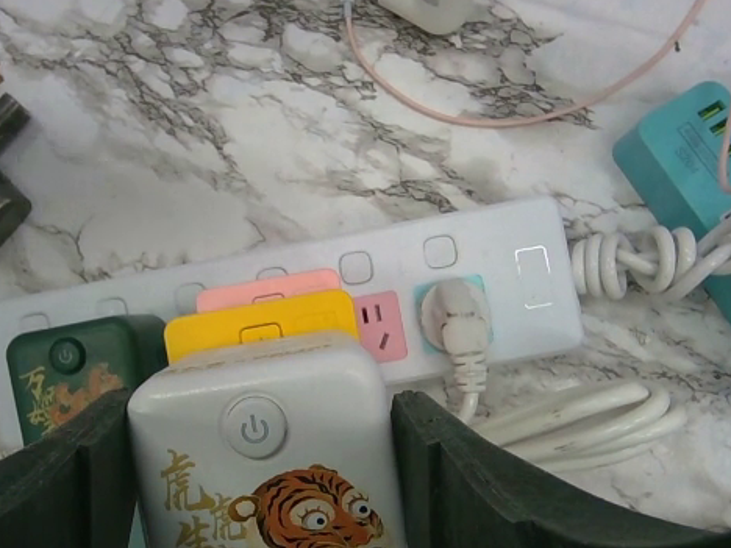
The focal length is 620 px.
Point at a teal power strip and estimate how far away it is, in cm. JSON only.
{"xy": [669, 155], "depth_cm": 30.0}
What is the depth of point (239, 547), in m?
0.13
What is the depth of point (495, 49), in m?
0.35
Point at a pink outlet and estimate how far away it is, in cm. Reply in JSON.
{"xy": [377, 311], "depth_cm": 30.0}
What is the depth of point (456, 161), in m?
0.34
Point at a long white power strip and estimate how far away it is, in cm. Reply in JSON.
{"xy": [508, 245], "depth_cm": 29.5}
